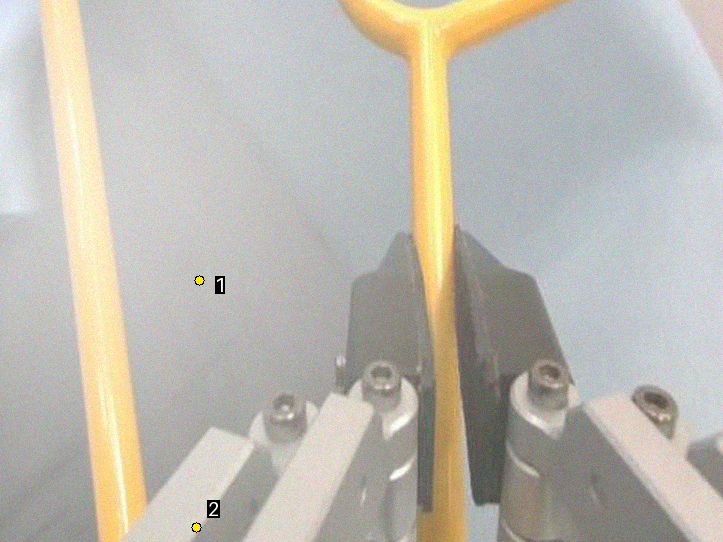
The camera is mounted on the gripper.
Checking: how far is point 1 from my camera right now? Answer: 37.9 centimetres, roughly.
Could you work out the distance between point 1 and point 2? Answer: 33.0 centimetres or so.
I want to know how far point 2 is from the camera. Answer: Roughly 6.5 centimetres from the viewpoint.
